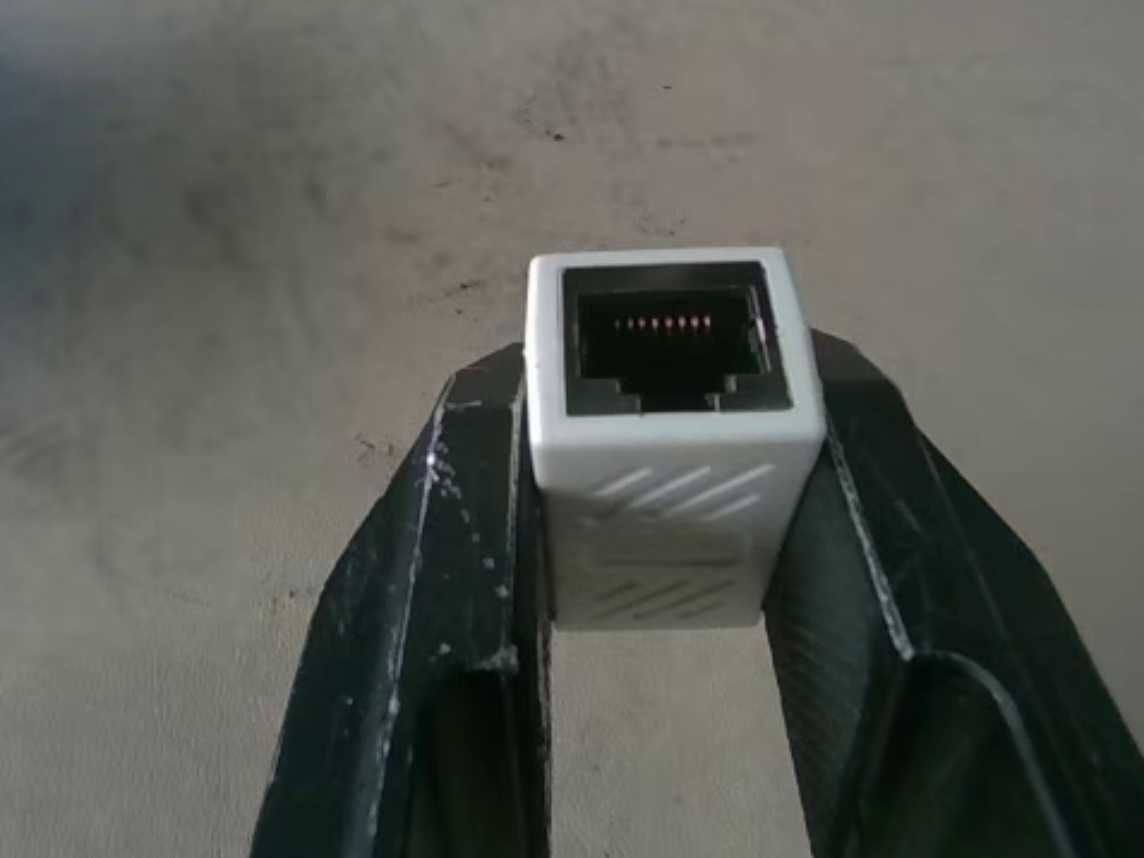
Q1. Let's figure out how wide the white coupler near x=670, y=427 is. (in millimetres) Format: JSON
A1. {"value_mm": 21}

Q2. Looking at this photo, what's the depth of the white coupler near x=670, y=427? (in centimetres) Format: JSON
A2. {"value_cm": 7}

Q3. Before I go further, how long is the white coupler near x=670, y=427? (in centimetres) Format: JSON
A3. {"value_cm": 3}

